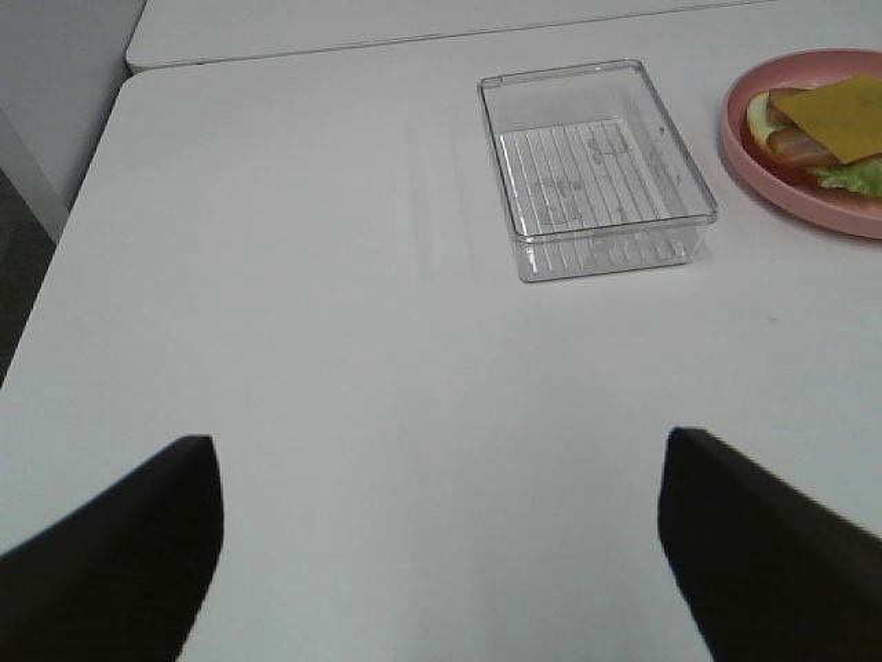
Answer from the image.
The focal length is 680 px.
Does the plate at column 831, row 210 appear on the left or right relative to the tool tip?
right
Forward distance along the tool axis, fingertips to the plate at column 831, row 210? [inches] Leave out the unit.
13.9
